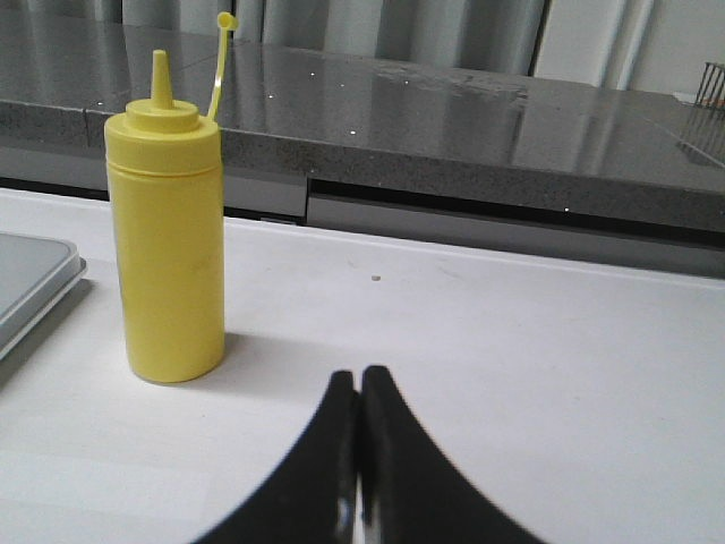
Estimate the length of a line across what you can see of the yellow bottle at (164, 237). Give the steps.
True span ≈ 18.3 cm
Endpoints: (159, 381), (170, 81)
Span in pixels = √((170 - 159)² + (381 - 81)²) = 300 px
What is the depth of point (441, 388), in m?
0.387
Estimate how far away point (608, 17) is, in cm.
103.0
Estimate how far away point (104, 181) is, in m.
0.596
